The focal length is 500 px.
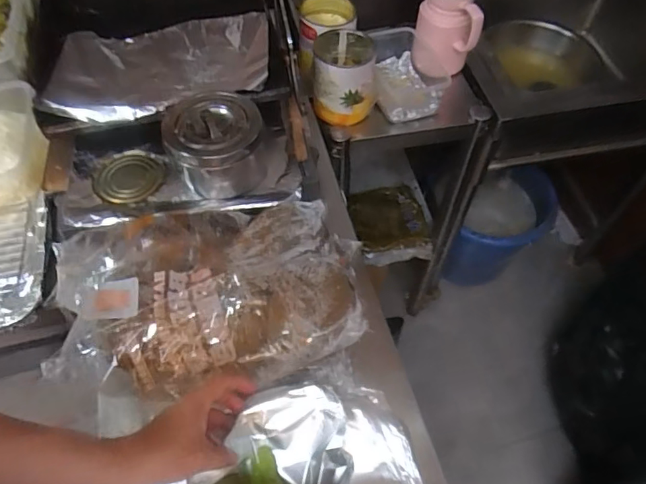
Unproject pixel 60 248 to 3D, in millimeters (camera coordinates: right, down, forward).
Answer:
(-289, 8, 563)

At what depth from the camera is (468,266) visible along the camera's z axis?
4.403 feet

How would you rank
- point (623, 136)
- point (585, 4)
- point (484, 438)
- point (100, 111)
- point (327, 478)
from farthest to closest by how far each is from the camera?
point (484, 438) → point (585, 4) → point (623, 136) → point (100, 111) → point (327, 478)

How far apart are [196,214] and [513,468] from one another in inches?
41.02

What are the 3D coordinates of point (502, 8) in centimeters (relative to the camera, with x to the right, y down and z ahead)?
(43.5, -56.6, 118.6)

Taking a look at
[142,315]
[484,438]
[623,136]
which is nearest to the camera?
[142,315]

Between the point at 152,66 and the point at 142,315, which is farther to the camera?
the point at 152,66

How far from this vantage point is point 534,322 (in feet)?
4.684

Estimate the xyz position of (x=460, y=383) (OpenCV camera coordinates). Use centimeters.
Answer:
(37.6, 38.7, 134.6)

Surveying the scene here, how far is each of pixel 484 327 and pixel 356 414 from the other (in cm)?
99.6

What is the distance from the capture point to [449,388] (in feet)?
4.403

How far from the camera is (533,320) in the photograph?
1.431m

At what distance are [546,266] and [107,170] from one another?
129.9 cm

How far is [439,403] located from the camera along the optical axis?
1.323 m

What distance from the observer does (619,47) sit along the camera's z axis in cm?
117.0

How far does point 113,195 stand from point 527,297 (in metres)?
1.224

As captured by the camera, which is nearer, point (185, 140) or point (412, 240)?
point (185, 140)

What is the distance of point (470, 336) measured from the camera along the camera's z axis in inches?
56.12

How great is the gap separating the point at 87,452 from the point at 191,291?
0.214 meters

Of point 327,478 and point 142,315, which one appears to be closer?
point 327,478

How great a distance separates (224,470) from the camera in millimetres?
479

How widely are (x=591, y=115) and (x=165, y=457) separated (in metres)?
0.869

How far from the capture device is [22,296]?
64.5cm
